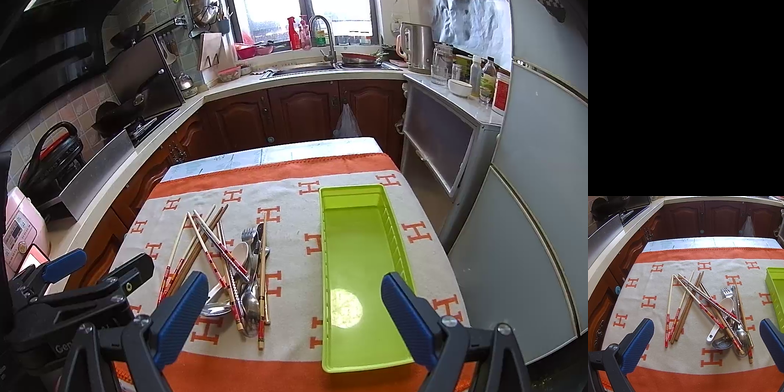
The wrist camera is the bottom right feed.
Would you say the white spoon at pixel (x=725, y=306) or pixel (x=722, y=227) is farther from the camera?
Pixel (x=722, y=227) lies farther out.

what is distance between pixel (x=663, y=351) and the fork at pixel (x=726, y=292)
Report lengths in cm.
22.9 cm

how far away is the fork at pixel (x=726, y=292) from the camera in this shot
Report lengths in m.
0.354 m or so.

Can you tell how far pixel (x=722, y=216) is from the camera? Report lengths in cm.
The depth is 96.4 cm.

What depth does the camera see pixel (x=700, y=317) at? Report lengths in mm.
About 332 mm.

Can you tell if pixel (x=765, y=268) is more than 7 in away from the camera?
yes

